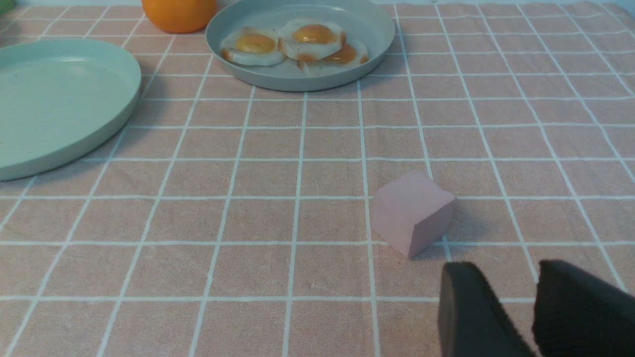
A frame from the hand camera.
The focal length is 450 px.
Determine whether the spot at pixel x=576, y=182 is positioned farther from the camera than the spot at pixel x=7, y=259.
Yes.
Is the spot at pixel x=212, y=166 nearer to the camera than the spot at pixel x=282, y=260, or the other way round?
Should be the spot at pixel x=282, y=260.
Which is farther out, the spot at pixel x=358, y=158 or the spot at pixel x=203, y=249?
The spot at pixel x=358, y=158 lies farther out.
What's the distance to the spot at pixel x=153, y=35 from the camera position? Measure in mm.
Somewhere near 550 mm.
How far would I have to move to get from the spot at pixel x=212, y=166 to the spot at pixel x=7, y=259 in a straight line? Measure in mm.
They're about 160 mm apart.
